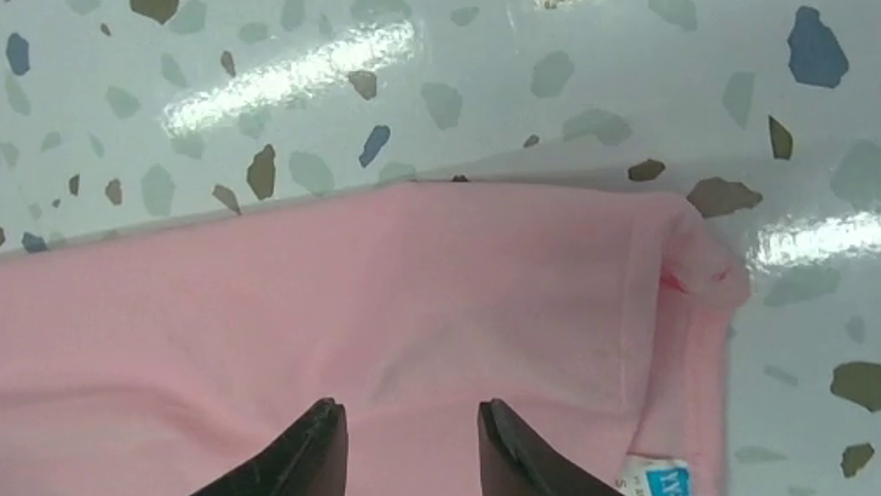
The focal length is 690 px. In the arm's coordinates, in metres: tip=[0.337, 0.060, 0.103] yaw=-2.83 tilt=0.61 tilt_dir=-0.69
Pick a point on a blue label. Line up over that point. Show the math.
Blue label: at (670, 484)
Going straight down, the gripper lands at: (512, 290)
Gap right in the image ≈ 0.059 m
Gap up in the image ≈ -0.066 m
Image right, in the arm's axes = (cos(yaw), sin(yaw)) = (cos(-2.83), sin(-2.83)) = (-0.952, -0.307)
Image up, in the arm's axes = (-sin(yaw), cos(yaw)) = (0.307, -0.952)
Move = gap right × image right + gap up × image up = 0.059 × (-0.952, -0.307) + (-0.066) × (0.307, -0.952) = (-0.076, 0.045) m
New position = tip + move = (0.337, 0.060) + (-0.076, 0.045) = (0.261, 0.105) m
Distance to move = √((-0.076)² + 0.045²) = 0.088 m
Lined up already (within 0.02 m)? 0.088 ≥ 0.02, so no
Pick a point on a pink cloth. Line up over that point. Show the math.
Pink cloth: at (61, 391)
Going straight down, the gripper lands at: (512, 290)
Gap right in the image ≈ -0.219 m
Gap up in the image ≈ -0.076 m
Image right, in the arm's axes = (cos(yaw), sin(yaw)) = (cos(-2.83), sin(-2.83)) = (-0.952, -0.307)
Image up, in the arm's axes = (-sin(yaw), cos(yaw)) = (0.307, -0.952)
Move = gap right × image right + gap up × image up = -0.219 × (-0.952, -0.307) + (-0.076) × (0.307, -0.952) = (0.185, 0.140) m
New position = tip + move = (0.337, 0.060) + (0.185, 0.140) = (0.522, 0.200) m
Distance to move = √(0.185² + 0.140²) = 0.232 m
Lined up already (within 0.02 m)? 0.232 ≥ 0.02, so no
